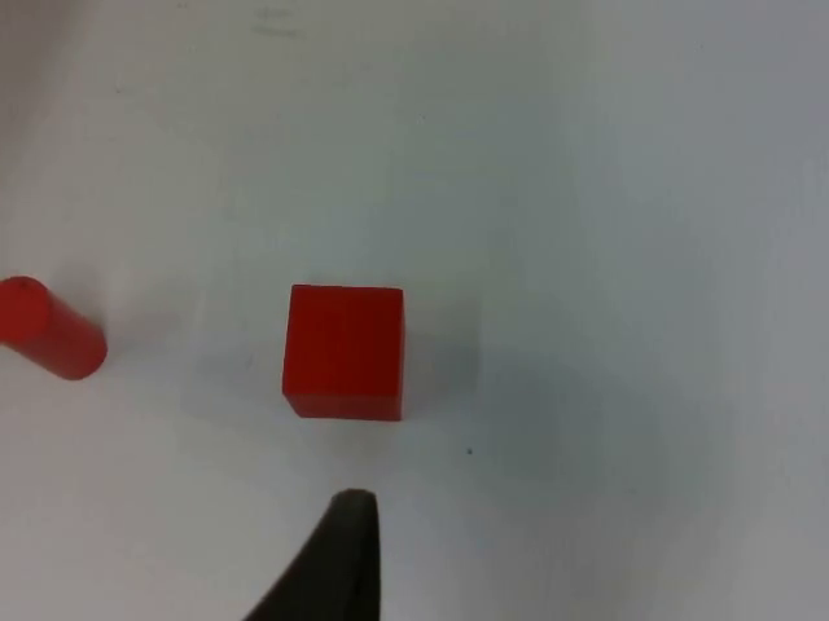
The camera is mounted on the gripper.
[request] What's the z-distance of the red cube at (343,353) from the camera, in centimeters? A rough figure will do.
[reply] Approx. 32cm.
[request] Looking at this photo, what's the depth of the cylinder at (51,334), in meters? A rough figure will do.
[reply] Approx. 0.33m.
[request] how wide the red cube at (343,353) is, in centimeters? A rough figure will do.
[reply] Approx. 5cm.
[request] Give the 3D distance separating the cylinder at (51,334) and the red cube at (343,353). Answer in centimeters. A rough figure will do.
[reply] Approx. 12cm.
